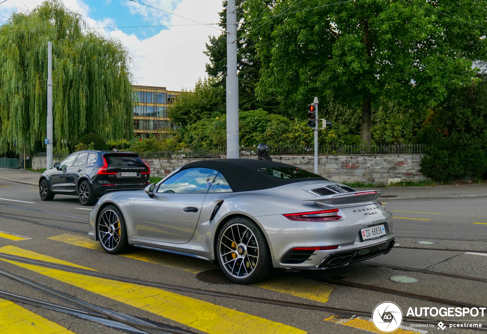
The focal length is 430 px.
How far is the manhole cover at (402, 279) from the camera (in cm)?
475.0
